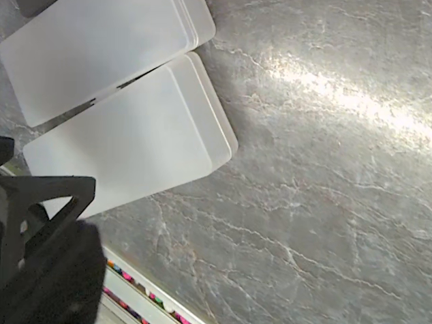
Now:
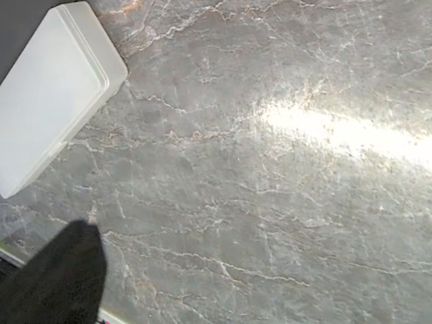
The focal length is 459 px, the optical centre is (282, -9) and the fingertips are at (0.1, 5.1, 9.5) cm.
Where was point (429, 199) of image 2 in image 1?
out of view
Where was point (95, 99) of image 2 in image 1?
[176, 51]
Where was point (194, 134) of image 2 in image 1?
[286, 104]
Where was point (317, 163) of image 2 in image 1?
out of view
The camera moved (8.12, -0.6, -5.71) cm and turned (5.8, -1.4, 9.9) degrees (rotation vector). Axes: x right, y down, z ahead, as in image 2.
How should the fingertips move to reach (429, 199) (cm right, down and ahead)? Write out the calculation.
Same point in image 1: out of view, so can't triangulate
Depth by eye ≈ 24.0 cm
Right of the camera ≈ 7.7 cm
Down from the camera ≈ 10.1 cm
From the fingertips = (right, down, depth) − fingertips = (7.7, 10.1, 24.0) − (0.1, 5.1, 9.5) = (7.6, 5.0, 14.5) cm
Between the fingers? no
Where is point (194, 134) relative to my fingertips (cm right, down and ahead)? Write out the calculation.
Same point in image 1: (286, 104)
Lens distortion: small
Corrected for the turn = (286, 104) rotated by (-5.8, 1.4, -9.9) degrees = (322, 151)
Disparity in x = 322 − 194 = 128 px
Pixels from centre = 322 − 282 = 40 px
Depth = (focal length × move right − pixels from centre × move ahead) ÷ disparity = (459 × 8.12 − 40 × (-5.71)) ÷ 128 = (3727.08 − (-228.4)) ÷ 128 = 3955.48 ÷ 128 = 30.9 cm
Right of the camera ≈ -5.9 cm
Down from the camera ≈ 9.0 cm
From the fingertips = (right, down, depth) − fingertips = (-5.9, 9.0, 30.9) − (0.1, 5.1, 9.5) = (-6.0, 3.9, 21.4) cm
Between the fingers? no
